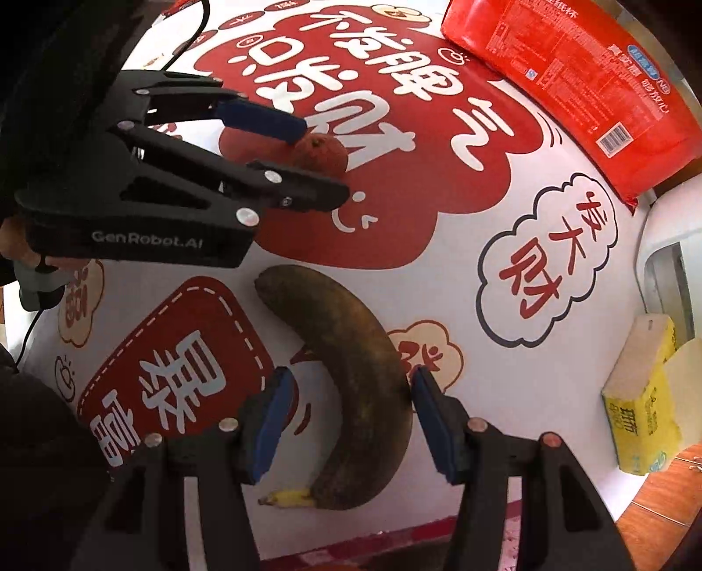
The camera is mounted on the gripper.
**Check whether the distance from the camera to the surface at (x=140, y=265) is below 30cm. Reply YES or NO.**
YES.

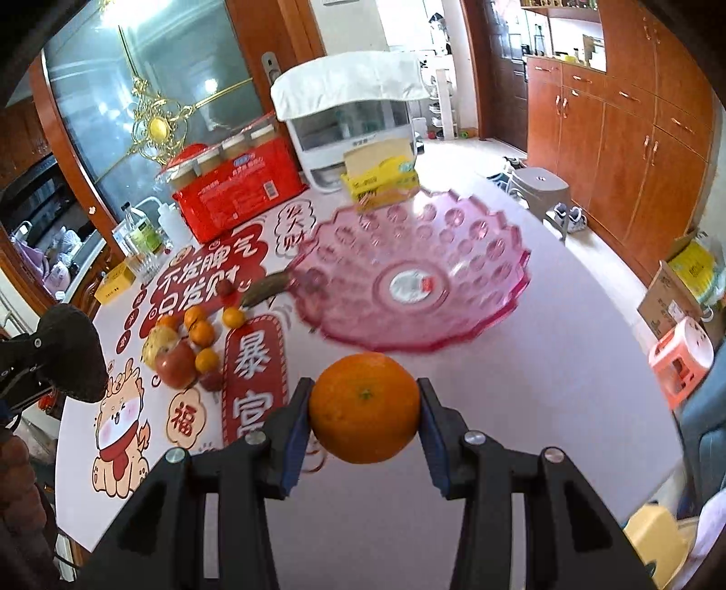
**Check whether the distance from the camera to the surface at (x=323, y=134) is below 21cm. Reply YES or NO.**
NO.

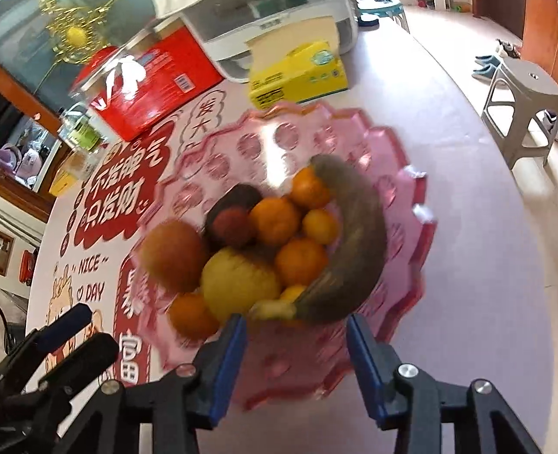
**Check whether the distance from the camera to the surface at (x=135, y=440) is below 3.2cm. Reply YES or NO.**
NO.

